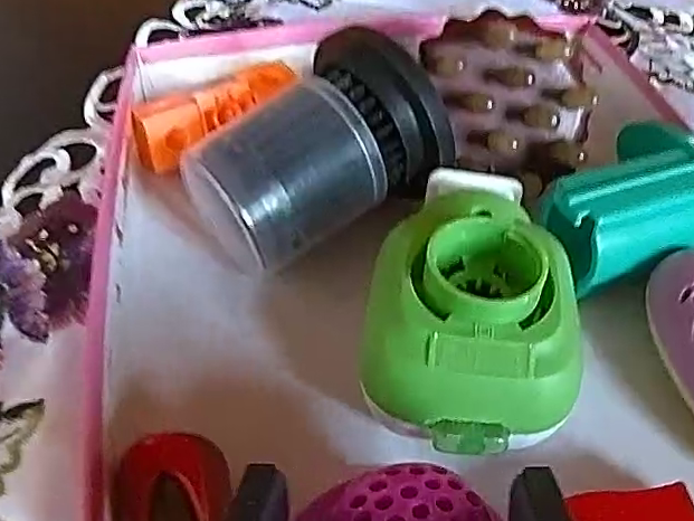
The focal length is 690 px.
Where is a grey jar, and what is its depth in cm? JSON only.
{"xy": [287, 182], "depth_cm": 17.0}
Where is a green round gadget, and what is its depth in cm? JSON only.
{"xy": [466, 328], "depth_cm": 14.5}
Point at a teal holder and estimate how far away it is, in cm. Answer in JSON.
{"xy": [657, 210], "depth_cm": 18.0}
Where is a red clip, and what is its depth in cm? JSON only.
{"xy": [167, 507], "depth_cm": 12.7}
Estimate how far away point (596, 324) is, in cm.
19.3
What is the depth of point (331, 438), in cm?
16.4
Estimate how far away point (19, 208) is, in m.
0.215
